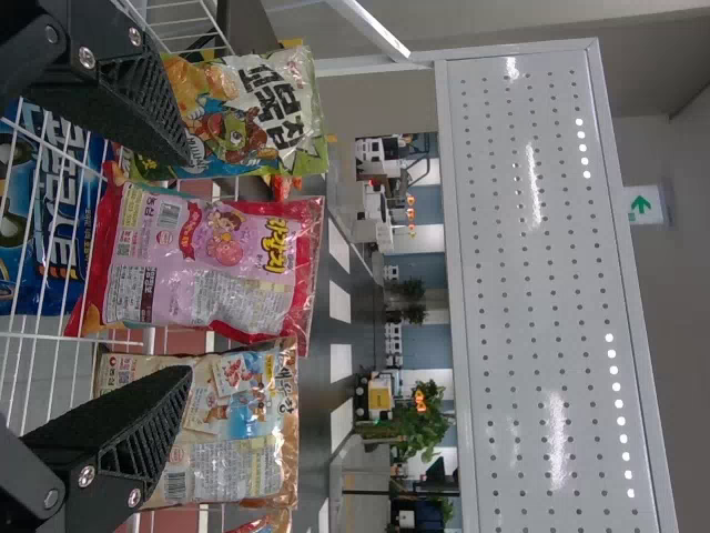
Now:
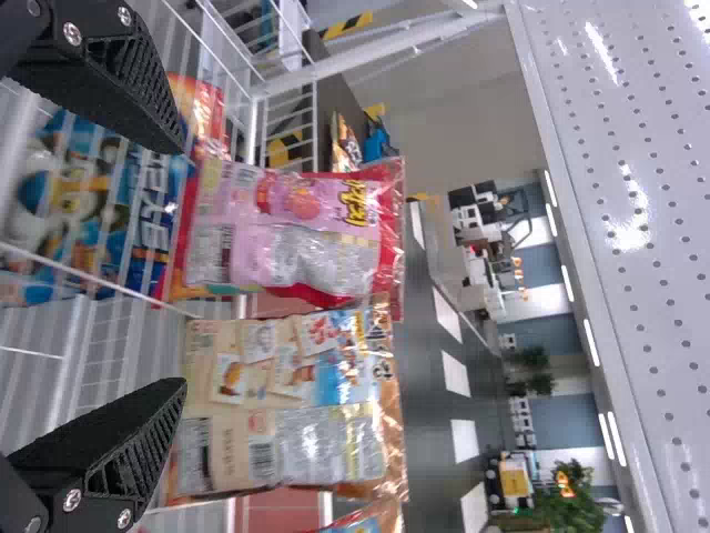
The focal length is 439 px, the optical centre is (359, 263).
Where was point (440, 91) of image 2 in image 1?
[363, 39]
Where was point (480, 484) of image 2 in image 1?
[350, 399]
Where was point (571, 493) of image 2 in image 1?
[425, 408]
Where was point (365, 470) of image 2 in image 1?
[265, 488]
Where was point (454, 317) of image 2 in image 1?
[345, 247]
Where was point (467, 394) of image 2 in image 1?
[348, 320]
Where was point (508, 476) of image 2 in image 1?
[375, 393]
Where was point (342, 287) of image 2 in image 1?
[256, 327]
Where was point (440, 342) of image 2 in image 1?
[330, 272]
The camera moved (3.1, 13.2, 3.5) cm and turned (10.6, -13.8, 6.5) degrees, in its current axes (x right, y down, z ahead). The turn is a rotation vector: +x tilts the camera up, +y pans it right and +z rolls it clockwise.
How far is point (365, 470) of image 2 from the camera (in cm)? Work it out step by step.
Same point in image 1: (265, 488)
Lens distortion: small
Without the rotation = (265, 488) rotated by (-10.6, 13.8, -6.5) degrees = (401, 602)
Shift in y = 602 − 470 = 132 px
Pixels from centre = 602 − 263 = 339 px
Depth = (focal length × move down − pixels from centre × move ahead) / shift = (439 × 13.2 − 339 × 3.5) / 132 = (5794.8 − 1186.5) / 132 = 4608.3 / 132 = 34.9 cm
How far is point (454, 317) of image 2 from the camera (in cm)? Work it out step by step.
Same point in image 1: (345, 247)
Lens distortion: small
Without the rotation = (345, 247) rotated by (-10.6, 13.8, -6.5) degrees = (456, 325)
Shift in y = 325 − 317 = 8 px, too small to triangulate
Depth ≈ 719.7 cm
